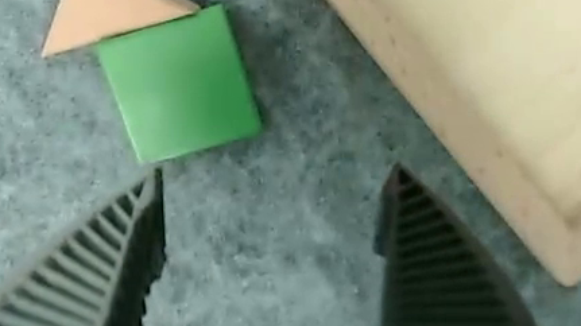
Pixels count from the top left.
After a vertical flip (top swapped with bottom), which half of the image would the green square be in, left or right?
Left.
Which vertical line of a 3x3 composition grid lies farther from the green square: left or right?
Right.
